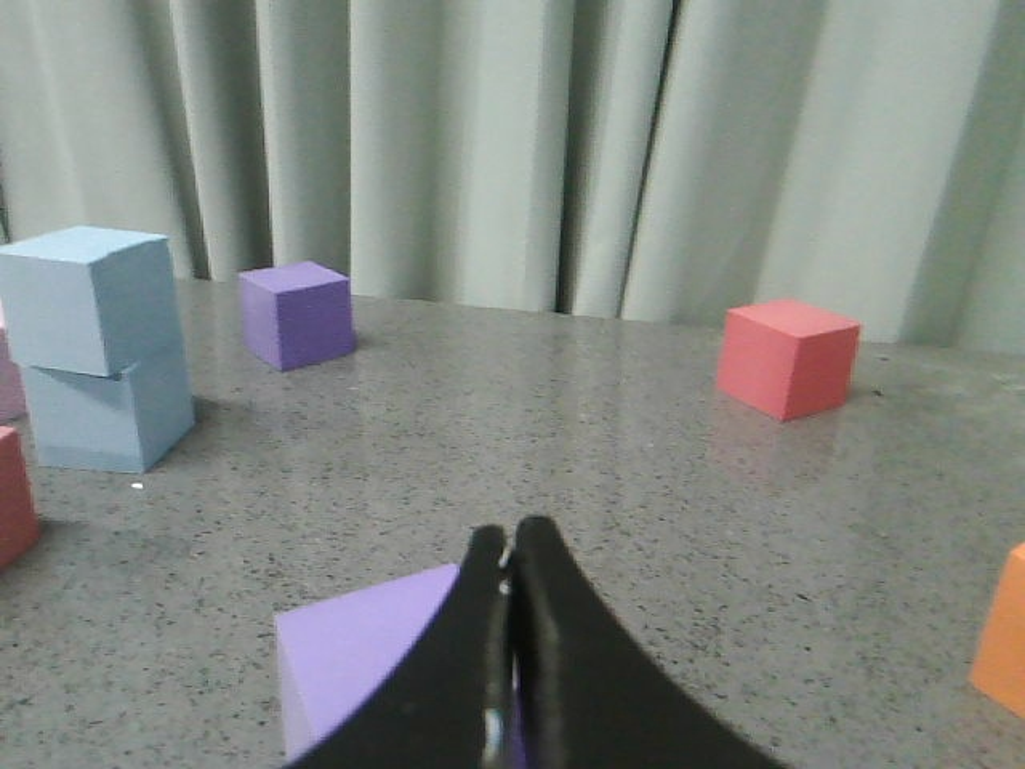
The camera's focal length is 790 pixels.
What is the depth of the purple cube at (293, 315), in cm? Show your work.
True size ≈ 8.1 cm
Endpoints: (242, 320), (350, 310)
Size in pixels = sqrt((350 - 242)^2 + (320 - 310)^2) = 108 px
Distance from the camera = focal length * true size / size in pixels = 790 * 8.1 / 108 = 59.2 cm
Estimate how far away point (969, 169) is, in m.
0.620
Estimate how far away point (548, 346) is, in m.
0.629
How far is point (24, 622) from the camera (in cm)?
32.6
